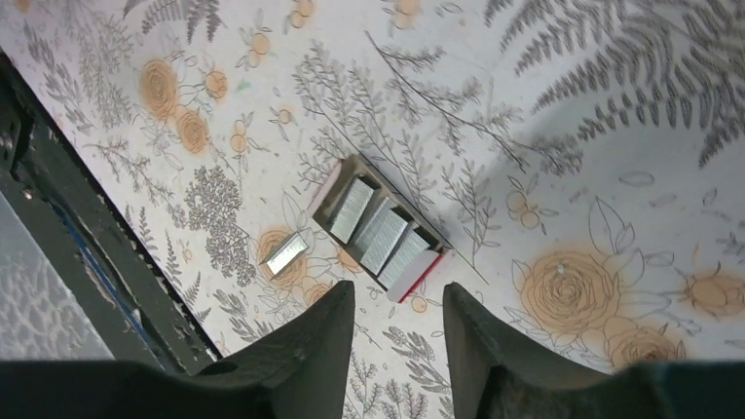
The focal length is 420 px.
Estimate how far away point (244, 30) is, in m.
0.24
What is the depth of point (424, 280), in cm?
22.4
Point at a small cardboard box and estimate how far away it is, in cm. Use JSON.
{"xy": [354, 168], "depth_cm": 22.1}
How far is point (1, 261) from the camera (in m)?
0.46
